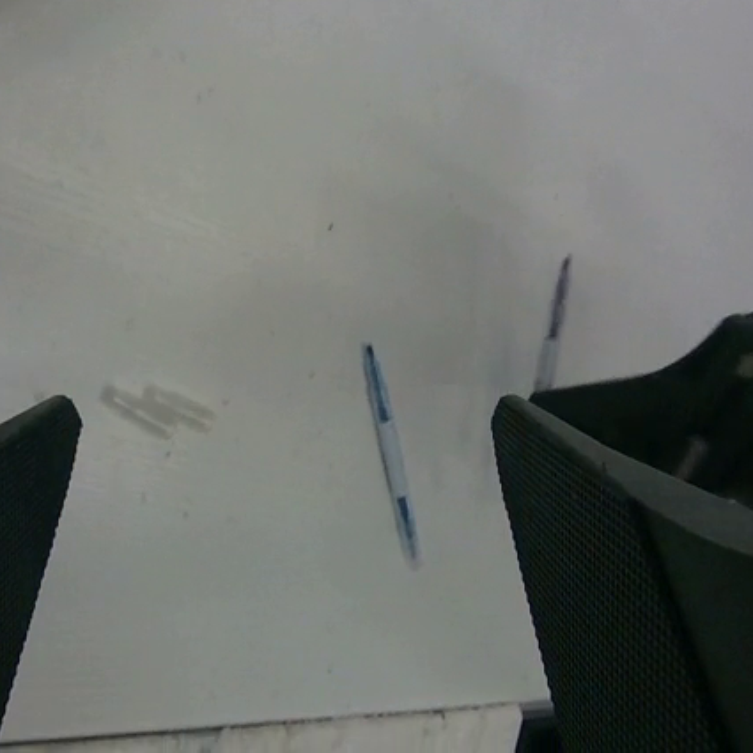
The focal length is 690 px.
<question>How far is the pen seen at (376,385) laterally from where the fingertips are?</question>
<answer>Should be 4.3 cm right.</answer>
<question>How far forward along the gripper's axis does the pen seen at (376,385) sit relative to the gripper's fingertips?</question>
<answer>It's 14.8 cm.</answer>
